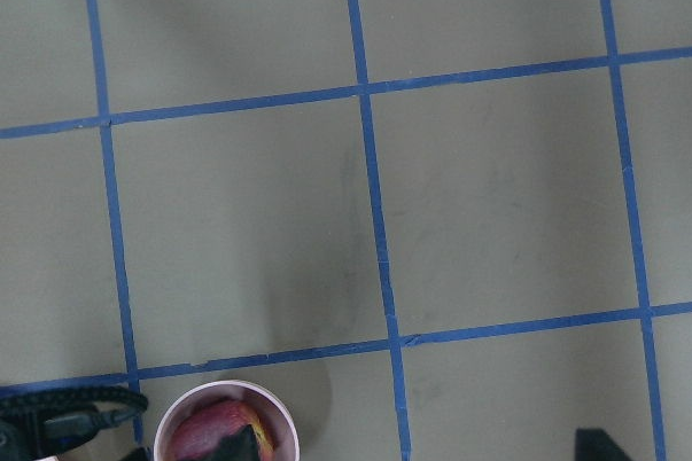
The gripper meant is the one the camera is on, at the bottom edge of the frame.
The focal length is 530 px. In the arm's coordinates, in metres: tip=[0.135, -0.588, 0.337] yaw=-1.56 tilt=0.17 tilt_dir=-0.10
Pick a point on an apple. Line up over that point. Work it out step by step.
Apple: pixel (195, 439)
Going straight down, the gripper lands at: (380, 338)
Offset right in the image ≈ -0.160 m
Offset up in the image ≈ -0.077 m
Image right, in the arm's axes = (cos(yaw), sin(yaw)) = (cos(-1.56), sin(-1.56)) = (0.011, -1.000)
Image up, in the arm's axes = (-sin(yaw), cos(yaw)) = (1.000, 0.011)
Move = offset right × image right + offset up × image up = -0.160 × (0.011, -1.000) + (-0.077) × (1.000, 0.011) = (-0.079, 0.159) m
Goal = tip + move = (0.135, -0.588) + (-0.079, 0.159) = (0.056, -0.429) m
Distance to move = √((-0.079)² + 0.159²) = 0.178 m
Lined up already (within 0.02 m)? 0.178 ≥ 0.02, so no
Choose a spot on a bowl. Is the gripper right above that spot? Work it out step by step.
Bowl: pixel (271, 411)
Going straight down, the gripper lands at: (380, 338)
Offset right in the image ≈ -0.100 m
Offset up in the image ≈ -0.060 m
Image right, in the arm's axes = (cos(yaw), sin(yaw)) = (cos(-1.56), sin(-1.56)) = (0.011, -1.000)
Image up, in the arm's axes = (-sin(yaw), cos(yaw)) = (1.000, 0.011)
Move = offset right × image right + offset up × image up = -0.100 × (0.011, -1.000) + (-0.060) × (1.000, 0.011) = (-0.061, 0.099) m
Goal = tip + move = (0.135, -0.588) + (-0.061, 0.099) = (0.074, -0.489) m
Distance to move = √((-0.061)² + 0.099²) = 0.116 m
Lined up (within 0.02 m)? 0.116 ≥ 0.02, so no
